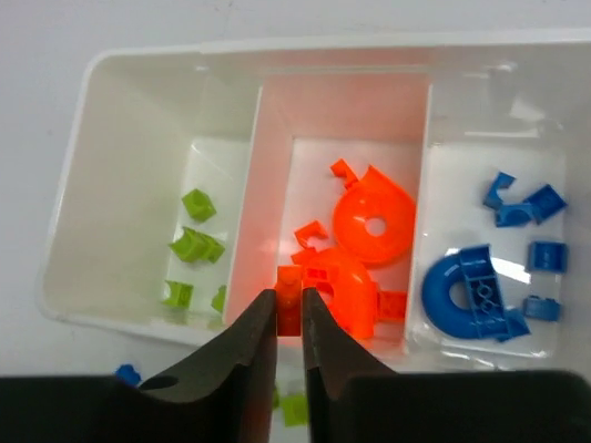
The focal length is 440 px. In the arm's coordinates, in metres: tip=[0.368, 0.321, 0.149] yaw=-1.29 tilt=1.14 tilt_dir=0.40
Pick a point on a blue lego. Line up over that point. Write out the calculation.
Blue lego: at (548, 255)
Where the gripper would land: (289, 297)
Gap right in the image ≈ 0.109 m
Gap up in the image ≈ 0.030 m
Image right, in the arm's axes = (cos(yaw), sin(yaw)) = (cos(-1.29), sin(-1.29)) = (0.277, -0.961)
Image up, in the arm's axes = (-sin(yaw), cos(yaw)) = (0.961, 0.277)
Move = gap right * image right + gap up * image up = 0.109 * (0.277, -0.961) + 0.030 * (0.961, 0.277) = (0.059, -0.096) m
Target = tip + move = (0.368, 0.321) + (0.059, -0.096) = (0.427, 0.225) m
Length of the move = sqrt(0.059^2 + (-0.096)^2) = 0.113 m
Lined up before moving (within 0.02 m)? 0.113 >= 0.02, so no
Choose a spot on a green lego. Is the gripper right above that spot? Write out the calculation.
Green lego: at (197, 204)
Where the gripper would land: (289, 297)
Gap right in the image ≈ -0.096 m
Gap up in the image ≈ 0.078 m
Image right, in the arm's axes = (cos(yaw), sin(yaw)) = (cos(-1.29), sin(-1.29)) = (0.277, -0.961)
Image up, in the arm's axes = (-sin(yaw), cos(yaw)) = (0.961, 0.277)
Move = gap right * image right + gap up * image up = -0.096 * (0.277, -0.961) + 0.078 * (0.961, 0.277) = (0.048, 0.114) m
Target = tip + move = (0.368, 0.321) + (0.048, 0.114) = (0.416, 0.435) m
Length of the move = sqrt(0.048^2 + 0.114^2) = 0.124 m
Lined up (within 0.02 m)? 0.124 >= 0.02, so no
